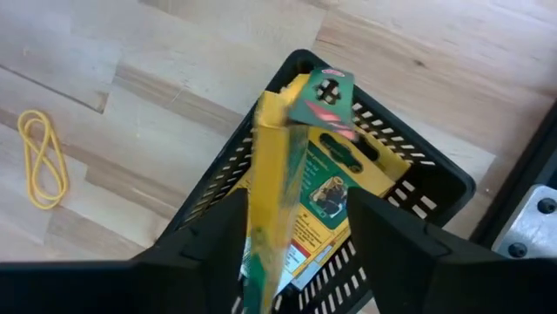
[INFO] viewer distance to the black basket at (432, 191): 15.2 cm
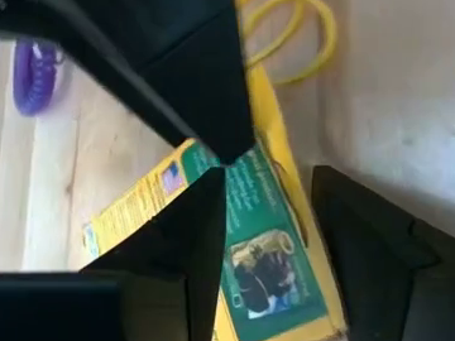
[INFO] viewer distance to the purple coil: 20.7 cm
